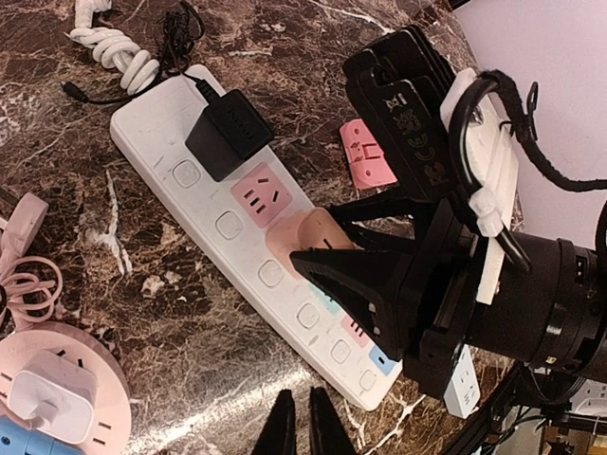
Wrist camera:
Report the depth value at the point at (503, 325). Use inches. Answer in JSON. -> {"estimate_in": 4.3}
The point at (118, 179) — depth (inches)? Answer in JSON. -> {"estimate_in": 7.7}
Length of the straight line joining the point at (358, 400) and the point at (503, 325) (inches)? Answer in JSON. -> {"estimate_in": 6.5}
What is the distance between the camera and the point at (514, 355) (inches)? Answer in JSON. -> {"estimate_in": 4.4}
